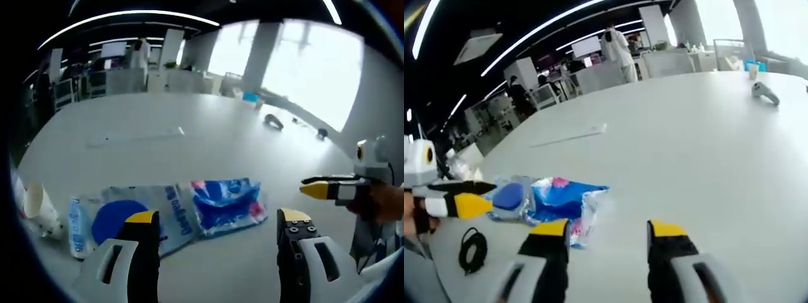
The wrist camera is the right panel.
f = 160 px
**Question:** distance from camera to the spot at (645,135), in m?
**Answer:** Roughly 0.352 metres.

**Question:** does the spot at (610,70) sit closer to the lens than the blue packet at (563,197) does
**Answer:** No.

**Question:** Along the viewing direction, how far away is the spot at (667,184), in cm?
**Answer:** Roughly 21.9 centimetres.

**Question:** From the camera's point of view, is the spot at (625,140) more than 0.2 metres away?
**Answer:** Yes.

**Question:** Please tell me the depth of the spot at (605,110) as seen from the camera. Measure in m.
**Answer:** Roughly 0.591 metres.

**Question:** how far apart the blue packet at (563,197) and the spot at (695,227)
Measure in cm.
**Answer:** Roughly 21.1 centimetres.

